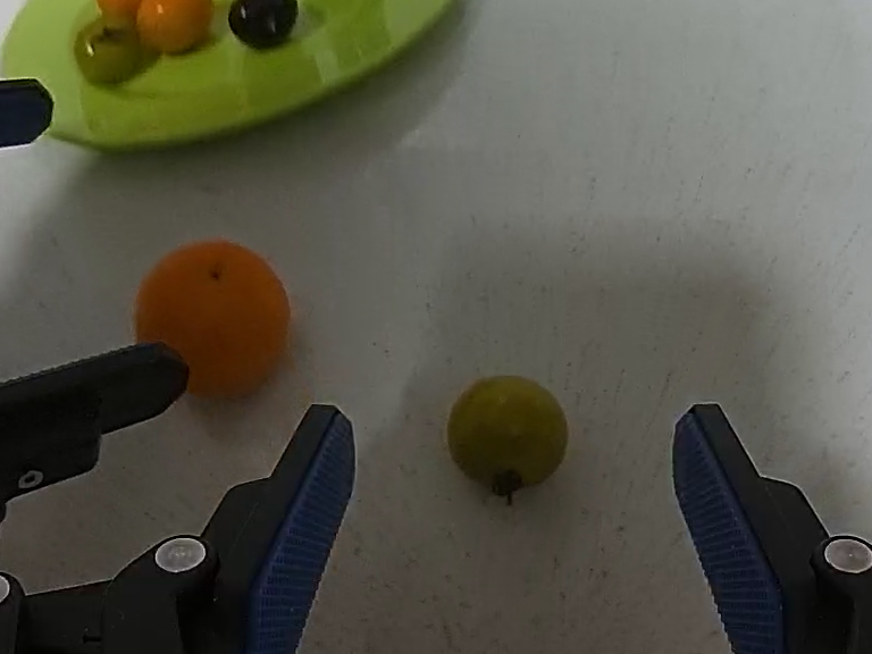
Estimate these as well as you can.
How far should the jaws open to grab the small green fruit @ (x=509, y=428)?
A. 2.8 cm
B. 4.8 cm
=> A
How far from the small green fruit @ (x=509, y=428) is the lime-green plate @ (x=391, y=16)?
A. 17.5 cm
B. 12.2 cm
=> A
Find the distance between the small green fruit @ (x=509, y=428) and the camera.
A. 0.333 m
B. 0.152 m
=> B
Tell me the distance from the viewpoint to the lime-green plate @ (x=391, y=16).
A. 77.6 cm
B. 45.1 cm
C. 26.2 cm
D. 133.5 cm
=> C
